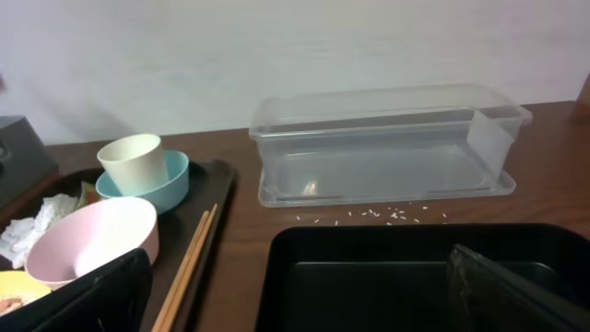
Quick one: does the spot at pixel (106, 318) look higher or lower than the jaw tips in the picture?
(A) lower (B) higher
(A)
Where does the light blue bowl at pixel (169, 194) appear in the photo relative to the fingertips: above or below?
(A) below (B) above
(B)
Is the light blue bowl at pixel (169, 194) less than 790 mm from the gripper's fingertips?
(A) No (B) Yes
(B)
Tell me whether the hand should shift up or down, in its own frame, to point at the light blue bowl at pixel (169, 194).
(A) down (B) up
(A)
